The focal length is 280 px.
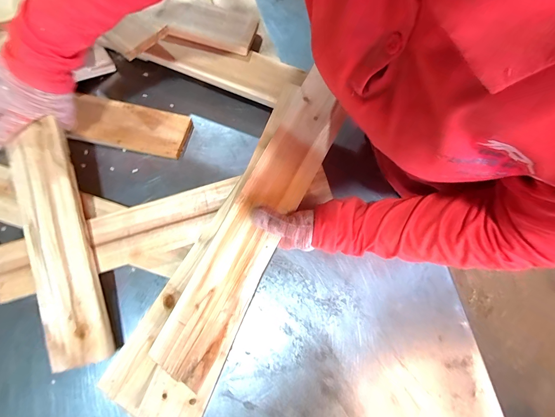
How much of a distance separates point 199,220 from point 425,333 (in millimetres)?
383

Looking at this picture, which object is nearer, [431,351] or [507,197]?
[507,197]

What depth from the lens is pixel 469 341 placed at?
1.442 ft

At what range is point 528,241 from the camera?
26.3cm

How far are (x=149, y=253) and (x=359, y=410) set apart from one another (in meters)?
0.370

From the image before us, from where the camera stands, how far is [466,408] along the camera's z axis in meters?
0.415

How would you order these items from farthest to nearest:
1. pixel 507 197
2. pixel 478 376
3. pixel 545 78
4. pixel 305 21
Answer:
pixel 305 21 > pixel 478 376 > pixel 507 197 > pixel 545 78

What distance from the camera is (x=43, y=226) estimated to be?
1.259 feet

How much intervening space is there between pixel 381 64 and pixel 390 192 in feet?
1.048

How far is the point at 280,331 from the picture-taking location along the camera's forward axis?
42.6 cm

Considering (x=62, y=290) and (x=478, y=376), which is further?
(x=478, y=376)

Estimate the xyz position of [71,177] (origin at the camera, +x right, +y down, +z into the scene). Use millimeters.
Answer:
(-292, -44, 393)

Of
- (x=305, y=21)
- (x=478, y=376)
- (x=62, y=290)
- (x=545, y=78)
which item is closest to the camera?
(x=545, y=78)

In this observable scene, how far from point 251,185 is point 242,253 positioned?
9.3 centimetres

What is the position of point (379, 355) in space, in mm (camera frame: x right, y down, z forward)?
(149, 214, 427)

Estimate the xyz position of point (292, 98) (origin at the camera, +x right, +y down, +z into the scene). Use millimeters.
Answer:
(22, -160, 412)

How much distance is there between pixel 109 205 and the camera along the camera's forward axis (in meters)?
0.432

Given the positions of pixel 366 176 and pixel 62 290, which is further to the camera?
pixel 366 176

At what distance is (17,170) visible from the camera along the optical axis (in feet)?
1.285

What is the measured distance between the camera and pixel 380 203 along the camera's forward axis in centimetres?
37.3

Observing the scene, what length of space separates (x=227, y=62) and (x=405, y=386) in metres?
0.566

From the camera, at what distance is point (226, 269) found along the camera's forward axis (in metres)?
0.376

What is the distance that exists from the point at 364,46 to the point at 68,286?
1.460 feet
